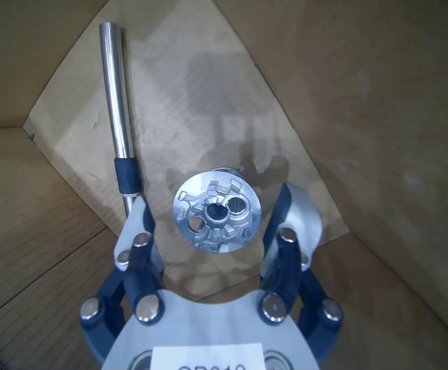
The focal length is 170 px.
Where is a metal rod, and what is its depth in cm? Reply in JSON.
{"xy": [111, 40], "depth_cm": 12.0}
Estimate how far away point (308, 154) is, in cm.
14.7
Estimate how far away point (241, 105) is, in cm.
13.7
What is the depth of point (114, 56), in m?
0.12
